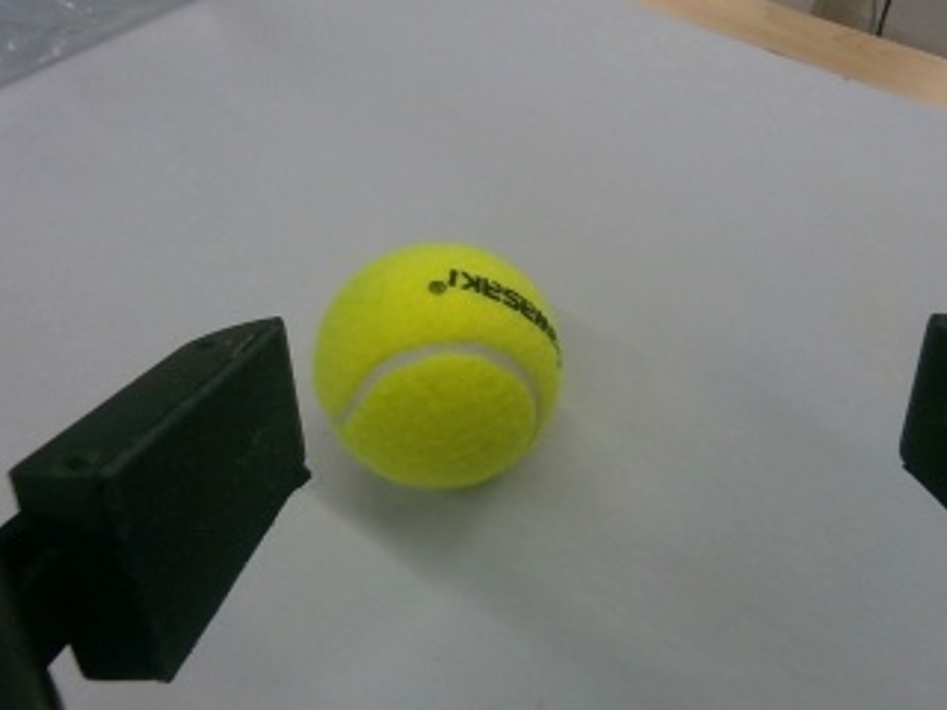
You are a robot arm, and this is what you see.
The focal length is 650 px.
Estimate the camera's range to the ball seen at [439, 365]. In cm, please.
14.8 centimetres.
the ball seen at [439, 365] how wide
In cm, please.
6.2 centimetres.
